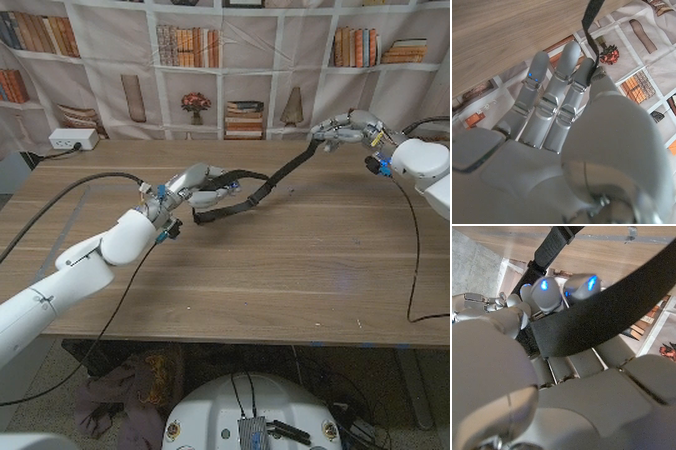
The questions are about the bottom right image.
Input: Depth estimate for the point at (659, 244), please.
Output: About 0.260 m.
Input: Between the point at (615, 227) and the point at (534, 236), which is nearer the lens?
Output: The point at (615, 227) is closer.
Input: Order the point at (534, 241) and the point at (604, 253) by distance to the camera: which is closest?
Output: The point at (604, 253) is the nearer one.
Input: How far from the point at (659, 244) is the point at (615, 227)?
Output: approx 0.069 m
